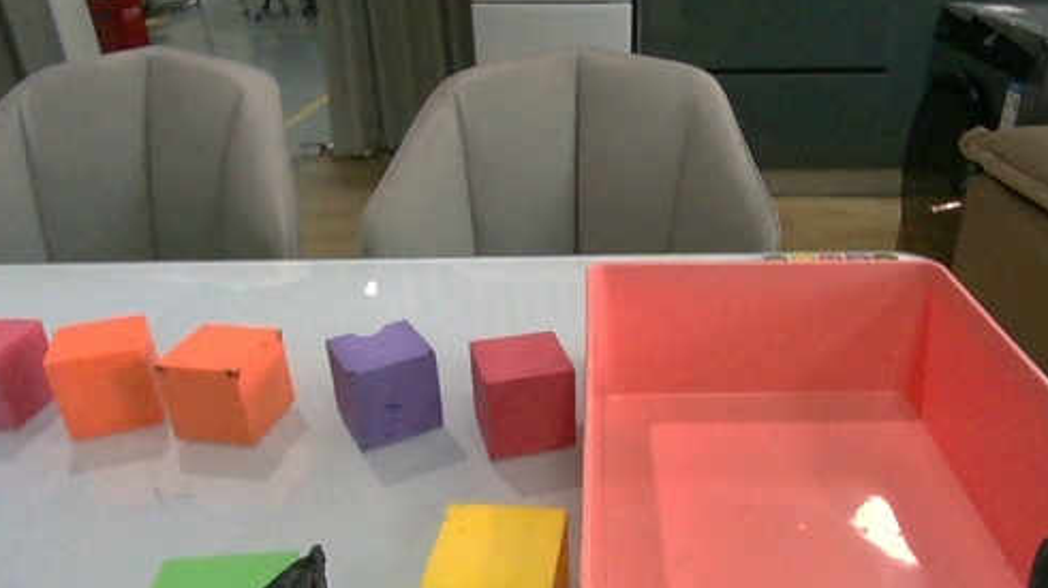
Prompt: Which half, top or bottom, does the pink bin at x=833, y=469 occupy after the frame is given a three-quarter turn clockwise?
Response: top

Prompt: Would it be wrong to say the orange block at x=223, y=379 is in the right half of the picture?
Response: yes

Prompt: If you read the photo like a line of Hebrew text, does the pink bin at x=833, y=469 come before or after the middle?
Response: before

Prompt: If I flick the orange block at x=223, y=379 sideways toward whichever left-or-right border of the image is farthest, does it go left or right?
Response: right

